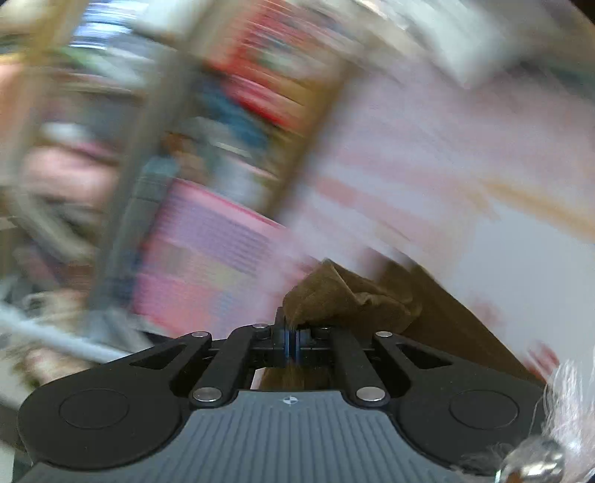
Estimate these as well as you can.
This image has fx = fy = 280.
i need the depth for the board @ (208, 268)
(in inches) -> That's 20.4 in.
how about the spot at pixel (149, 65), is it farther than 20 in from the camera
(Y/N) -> N
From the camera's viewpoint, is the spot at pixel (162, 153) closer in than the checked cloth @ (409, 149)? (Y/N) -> N
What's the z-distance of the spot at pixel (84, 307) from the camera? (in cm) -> The depth is 47.7 cm.
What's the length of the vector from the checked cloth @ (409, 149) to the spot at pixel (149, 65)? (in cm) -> Approximately 39.9 cm.
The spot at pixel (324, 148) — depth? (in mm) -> That's 472 mm.
